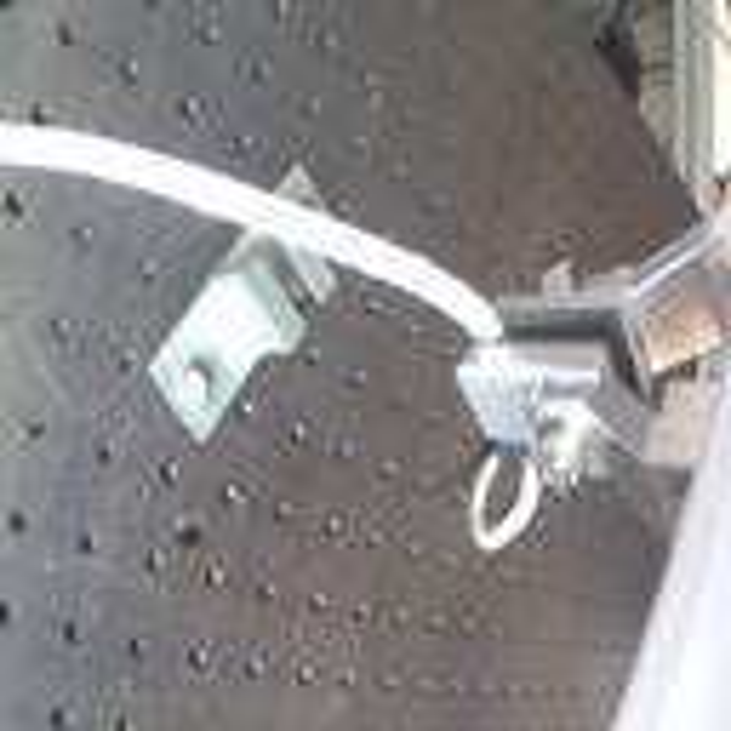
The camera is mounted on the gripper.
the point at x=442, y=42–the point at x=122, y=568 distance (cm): 24.1
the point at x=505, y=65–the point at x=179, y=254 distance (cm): 21.5
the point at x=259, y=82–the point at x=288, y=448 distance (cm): 11.1
